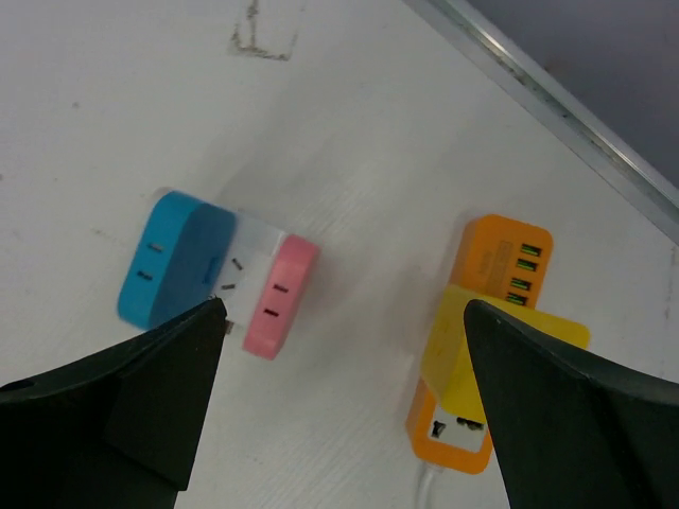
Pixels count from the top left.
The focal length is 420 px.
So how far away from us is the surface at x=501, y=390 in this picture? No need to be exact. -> 12 cm
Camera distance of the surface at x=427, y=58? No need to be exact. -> 29 cm
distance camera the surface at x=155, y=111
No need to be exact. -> 29 cm
